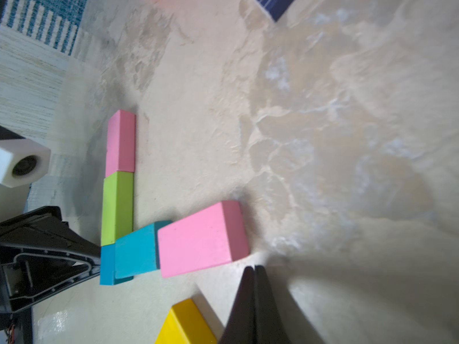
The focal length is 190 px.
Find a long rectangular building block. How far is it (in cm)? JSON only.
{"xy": [116, 208], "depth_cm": 17.1}
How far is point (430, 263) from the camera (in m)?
0.07
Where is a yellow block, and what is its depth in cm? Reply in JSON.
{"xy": [184, 328], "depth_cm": 10.7}
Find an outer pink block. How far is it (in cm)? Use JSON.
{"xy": [204, 241], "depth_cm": 10.5}
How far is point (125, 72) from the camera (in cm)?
23.7
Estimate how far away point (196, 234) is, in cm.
10.8
